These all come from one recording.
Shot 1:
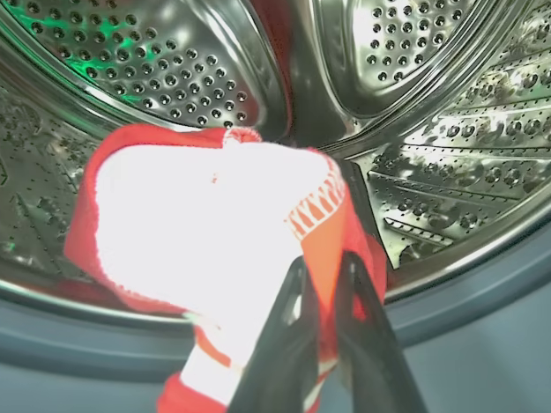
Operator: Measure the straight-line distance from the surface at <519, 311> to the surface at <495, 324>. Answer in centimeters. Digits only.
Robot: 1.0
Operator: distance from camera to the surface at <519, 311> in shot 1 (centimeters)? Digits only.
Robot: 14.4
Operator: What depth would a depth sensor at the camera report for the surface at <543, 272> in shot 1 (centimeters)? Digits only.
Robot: 14.4
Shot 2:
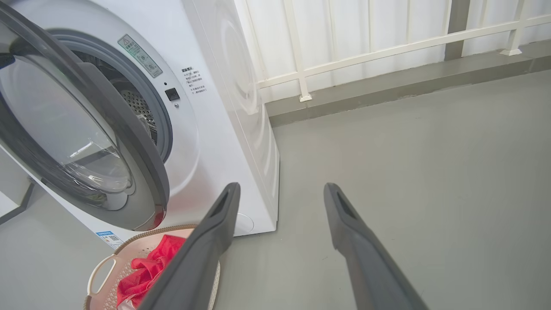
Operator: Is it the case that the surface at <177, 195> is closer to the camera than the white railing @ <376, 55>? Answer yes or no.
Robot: Yes
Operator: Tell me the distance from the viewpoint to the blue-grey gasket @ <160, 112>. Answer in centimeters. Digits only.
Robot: 40.9
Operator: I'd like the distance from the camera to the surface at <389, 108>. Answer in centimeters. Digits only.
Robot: 102.7
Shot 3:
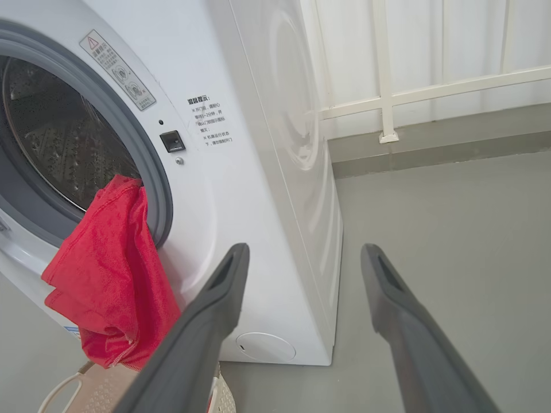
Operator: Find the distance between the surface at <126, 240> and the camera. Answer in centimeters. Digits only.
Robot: 37.4
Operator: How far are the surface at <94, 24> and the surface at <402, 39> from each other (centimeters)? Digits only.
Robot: 86.1
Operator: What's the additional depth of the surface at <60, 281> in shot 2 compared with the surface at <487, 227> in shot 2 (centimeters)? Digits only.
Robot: 20.1
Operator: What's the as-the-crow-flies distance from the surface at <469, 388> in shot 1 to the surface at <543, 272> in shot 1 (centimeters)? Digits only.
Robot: 5.0
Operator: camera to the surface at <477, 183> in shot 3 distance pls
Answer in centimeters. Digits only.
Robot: 79.0
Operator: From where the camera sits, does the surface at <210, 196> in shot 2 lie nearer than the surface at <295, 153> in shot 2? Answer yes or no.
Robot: Yes
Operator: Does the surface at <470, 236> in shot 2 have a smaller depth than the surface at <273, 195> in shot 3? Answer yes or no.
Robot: No
